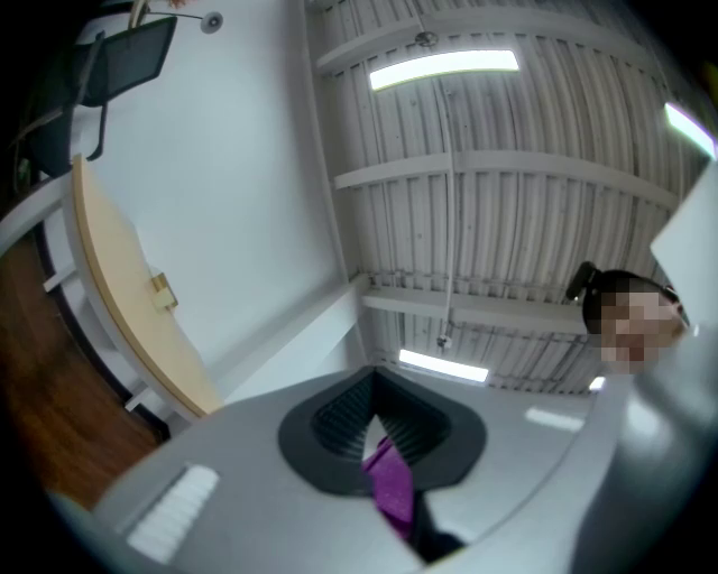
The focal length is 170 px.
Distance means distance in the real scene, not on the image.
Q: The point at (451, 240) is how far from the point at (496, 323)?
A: 103.3 cm.
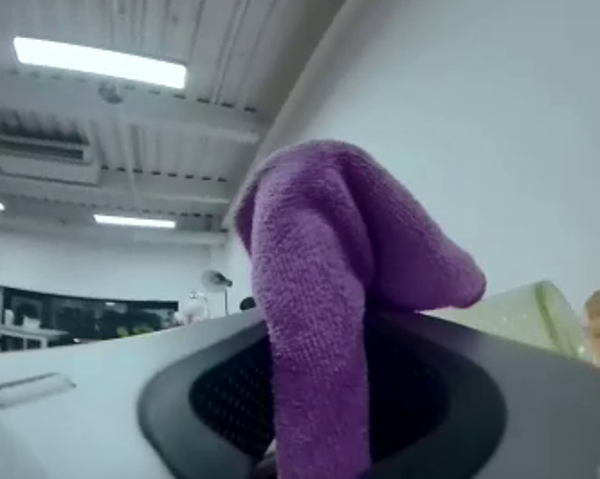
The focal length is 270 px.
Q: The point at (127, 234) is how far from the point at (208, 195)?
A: 163.7 cm.
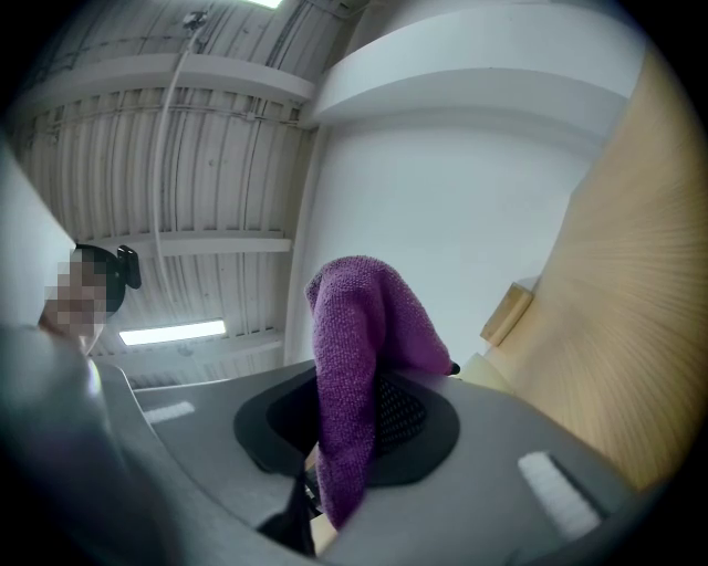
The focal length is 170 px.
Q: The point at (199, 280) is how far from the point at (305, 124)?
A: 197.7 cm.
